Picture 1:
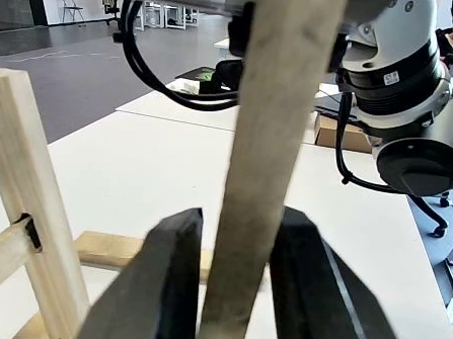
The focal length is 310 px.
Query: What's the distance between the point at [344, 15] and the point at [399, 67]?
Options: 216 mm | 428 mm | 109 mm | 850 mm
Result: 216 mm
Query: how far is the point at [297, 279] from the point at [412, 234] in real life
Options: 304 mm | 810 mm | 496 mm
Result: 496 mm
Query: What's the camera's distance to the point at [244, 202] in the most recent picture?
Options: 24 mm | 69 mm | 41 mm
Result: 69 mm
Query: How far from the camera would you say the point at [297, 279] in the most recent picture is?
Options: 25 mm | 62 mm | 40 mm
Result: 62 mm
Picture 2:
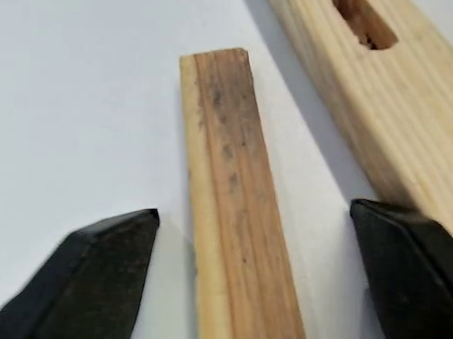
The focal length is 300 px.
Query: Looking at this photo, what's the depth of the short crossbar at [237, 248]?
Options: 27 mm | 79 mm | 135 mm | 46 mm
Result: 79 mm
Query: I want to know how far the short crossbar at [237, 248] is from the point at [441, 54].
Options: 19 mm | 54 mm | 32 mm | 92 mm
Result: 92 mm
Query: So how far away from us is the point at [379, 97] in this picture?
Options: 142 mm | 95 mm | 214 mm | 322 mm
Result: 95 mm
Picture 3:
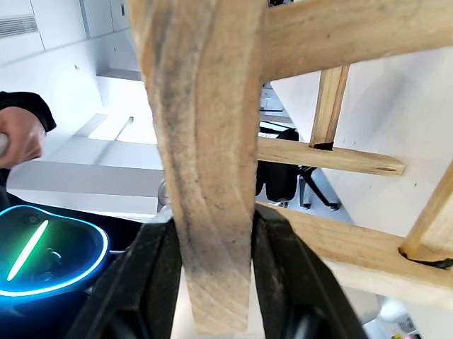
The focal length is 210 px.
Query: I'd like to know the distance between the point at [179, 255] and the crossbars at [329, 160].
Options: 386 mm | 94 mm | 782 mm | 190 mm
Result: 190 mm
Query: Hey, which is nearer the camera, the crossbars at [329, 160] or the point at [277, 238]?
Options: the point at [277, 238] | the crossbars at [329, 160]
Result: the point at [277, 238]
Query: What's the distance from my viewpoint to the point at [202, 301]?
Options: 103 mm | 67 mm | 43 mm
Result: 103 mm
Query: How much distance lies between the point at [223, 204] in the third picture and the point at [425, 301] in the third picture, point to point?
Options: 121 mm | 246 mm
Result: 121 mm
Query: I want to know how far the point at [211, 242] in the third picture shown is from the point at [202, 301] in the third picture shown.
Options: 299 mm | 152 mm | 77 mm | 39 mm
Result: 39 mm
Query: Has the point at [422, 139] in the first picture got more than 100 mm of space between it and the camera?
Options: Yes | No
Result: Yes
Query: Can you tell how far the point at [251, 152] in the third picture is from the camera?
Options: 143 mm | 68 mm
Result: 68 mm
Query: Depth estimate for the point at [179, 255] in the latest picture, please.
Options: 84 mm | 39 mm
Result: 84 mm
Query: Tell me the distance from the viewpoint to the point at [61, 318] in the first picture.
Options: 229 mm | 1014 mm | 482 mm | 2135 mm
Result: 229 mm
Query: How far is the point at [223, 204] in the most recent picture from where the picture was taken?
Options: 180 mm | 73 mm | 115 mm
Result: 73 mm
